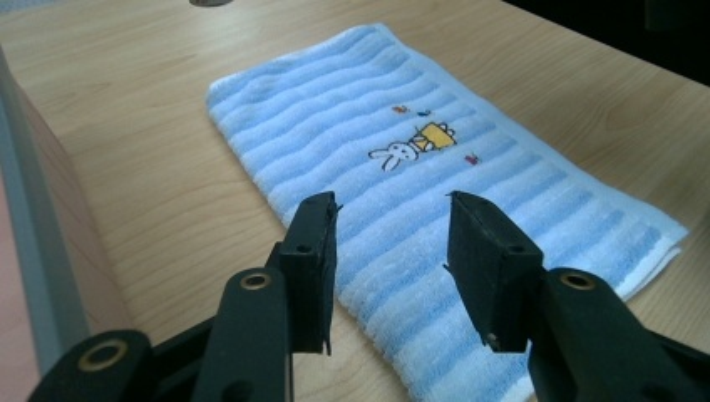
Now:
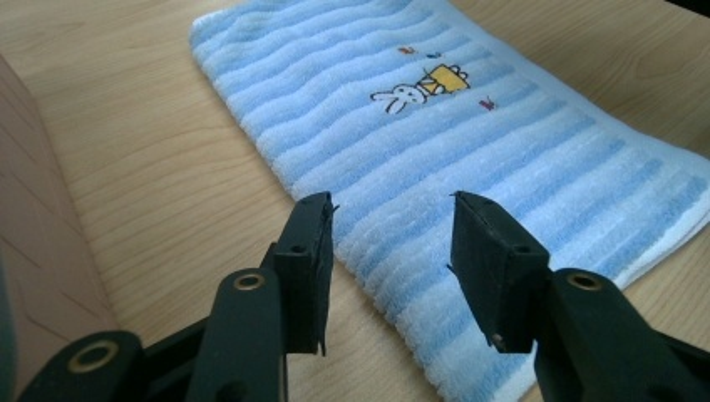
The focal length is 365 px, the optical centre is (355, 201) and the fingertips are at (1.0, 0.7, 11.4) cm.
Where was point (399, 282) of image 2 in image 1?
[395, 326]
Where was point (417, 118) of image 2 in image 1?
[410, 174]
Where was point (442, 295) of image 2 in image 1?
[433, 337]
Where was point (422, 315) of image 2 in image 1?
[415, 356]
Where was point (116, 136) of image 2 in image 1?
[142, 190]
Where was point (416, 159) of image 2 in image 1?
[408, 214]
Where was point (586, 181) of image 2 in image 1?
[558, 231]
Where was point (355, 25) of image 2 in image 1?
[354, 86]
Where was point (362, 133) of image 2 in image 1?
[361, 189]
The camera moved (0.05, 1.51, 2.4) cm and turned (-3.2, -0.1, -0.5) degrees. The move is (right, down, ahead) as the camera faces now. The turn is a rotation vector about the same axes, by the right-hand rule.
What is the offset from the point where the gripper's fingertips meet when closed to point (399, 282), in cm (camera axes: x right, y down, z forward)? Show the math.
Same point in image 1: (395, 326)
Lens distortion: small
Corrected for the turn = (395, 326) rotated by (3.2, 0.1, 0.5) degrees = (394, 304)
Disparity in y = 304 - 282 = 22 px
Pixels from centre = 304 - 201 = 103 px
Depth = (focal length * move down - pixels from centre * move ahead) / disparity = (365 * 1.51 - 103 * 2.4) / 22 = (551.15 - 247.2) / 22 = 303.95 / 22 = 13.8 cm
Right of the camera = (x - centre x) * depth / focal length = (399 - 355) * 13.8 / 365 = 1.7 cm
Down from the camera = (y - centre y) * depth / focal length = (282 - 201) * 13.8 / 365 = 3.1 cm
From the fingertips = (right, down, depth) - fingertips = (1.7, 3.1, 13.8) - (1.0, 0.7, 11.4) = (0.7, 2.4, 2.4) cm
If I closed now, would that point be between the fingertips? no
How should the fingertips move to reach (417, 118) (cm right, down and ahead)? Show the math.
Same point in image 1: (410, 174)
Lens distortion: small
Corrected for the turn = (410, 174) rotated by (3.2, 0.1, 0.5) degrees = (411, 154)
Disparity in y = 154 - 118 = 36 px
Pixels from centre = 154 - 201 = -47 px
Depth = (focal length * move down - pixels from centre * move ahead) / disparity = (365 * 1.51 - (-47) * 2.4) / 36 = (551.15 - (-112.8)) / 36 = 663.95 / 36 = 18.4 cm
Right of the camera = (x - centre x) * depth / focal length = (417 - 355) * 18.4 / 365 = 3.1 cm
Down from the camera = (y - centre y) * depth / focal length = (118 - 201) * 18.4 / 365 = -4.2 cm
From the fingertips = (right, down, depth) - fingertips = (3.1, -4.2, 18.4) - (1.0, 0.7, 11.4) = (2.1, -4.9, 7.0) cm
If I closed now, would that point be between the fingertips? no
